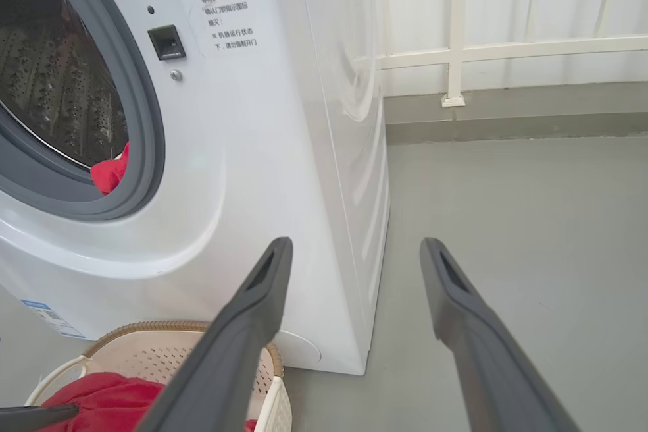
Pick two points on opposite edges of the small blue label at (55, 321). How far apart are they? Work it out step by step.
Actual size ≈ 10.8 cm
Opposite edges: (29, 300), (76, 338)
Size in the image = √((76 - 29)² + (338 - 300)²) = 60 px
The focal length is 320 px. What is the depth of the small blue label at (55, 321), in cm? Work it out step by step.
Depth = focal length × actual size / size in the image = 320 × 10.8 / 60 = 57.6 cm
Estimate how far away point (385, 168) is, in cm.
69.1
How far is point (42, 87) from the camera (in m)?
0.526
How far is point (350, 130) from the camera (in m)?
0.361
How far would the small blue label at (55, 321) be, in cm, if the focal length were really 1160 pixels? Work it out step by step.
Depth = focal length × actual size / size in the image = 1160 × 10.8 / 60 = 208.8 cm
